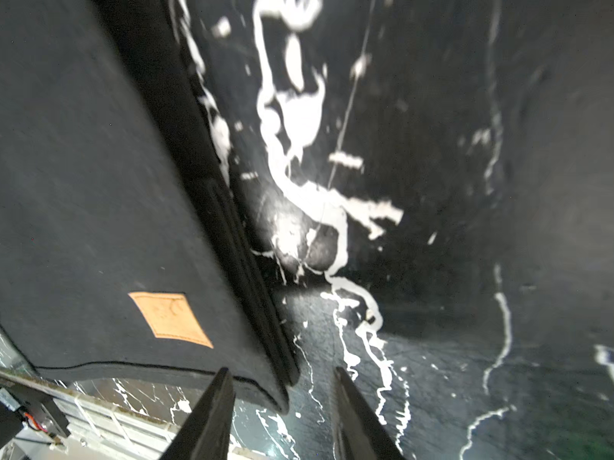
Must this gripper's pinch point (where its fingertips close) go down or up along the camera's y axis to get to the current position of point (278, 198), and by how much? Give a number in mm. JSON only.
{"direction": "up", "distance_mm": 63}

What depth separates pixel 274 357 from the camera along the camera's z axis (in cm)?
12.3

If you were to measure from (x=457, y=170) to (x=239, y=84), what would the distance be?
0.074 m

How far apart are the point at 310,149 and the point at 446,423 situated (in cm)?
12.7

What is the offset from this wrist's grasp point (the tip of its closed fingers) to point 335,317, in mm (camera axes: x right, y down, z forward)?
(20, -16, 21)

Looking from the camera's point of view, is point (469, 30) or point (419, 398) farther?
point (419, 398)

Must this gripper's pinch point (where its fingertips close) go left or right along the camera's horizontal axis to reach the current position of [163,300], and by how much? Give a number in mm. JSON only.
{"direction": "left", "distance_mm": 63}

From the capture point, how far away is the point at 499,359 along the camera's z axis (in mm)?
101

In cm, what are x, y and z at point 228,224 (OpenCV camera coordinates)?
(-3.2, -0.2, 10.1)

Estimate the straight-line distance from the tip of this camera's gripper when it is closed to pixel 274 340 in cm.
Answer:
3.0

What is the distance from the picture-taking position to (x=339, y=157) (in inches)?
3.44

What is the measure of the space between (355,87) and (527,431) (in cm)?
13.9

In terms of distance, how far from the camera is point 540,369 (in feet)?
0.323

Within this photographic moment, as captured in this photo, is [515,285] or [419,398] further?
[419,398]

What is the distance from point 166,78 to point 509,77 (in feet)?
0.333

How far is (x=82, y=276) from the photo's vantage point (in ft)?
0.418

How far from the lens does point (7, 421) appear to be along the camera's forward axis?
0.975ft

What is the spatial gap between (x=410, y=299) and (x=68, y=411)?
0.427 m

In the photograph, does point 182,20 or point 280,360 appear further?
point 280,360

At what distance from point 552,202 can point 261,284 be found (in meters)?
0.100

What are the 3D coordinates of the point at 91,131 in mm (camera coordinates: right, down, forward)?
(-78, -33, 86)

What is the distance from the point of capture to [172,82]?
8.7 centimetres

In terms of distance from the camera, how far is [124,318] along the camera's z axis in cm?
13.8

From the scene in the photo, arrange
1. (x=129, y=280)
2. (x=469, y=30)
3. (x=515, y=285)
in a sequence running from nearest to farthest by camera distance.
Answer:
1. (x=469, y=30)
2. (x=515, y=285)
3. (x=129, y=280)

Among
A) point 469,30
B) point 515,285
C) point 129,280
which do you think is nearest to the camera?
point 469,30

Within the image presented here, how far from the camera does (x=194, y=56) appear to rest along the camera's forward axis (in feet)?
0.283

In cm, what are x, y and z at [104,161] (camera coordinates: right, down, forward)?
(-7.7, -2.4, 9.1)
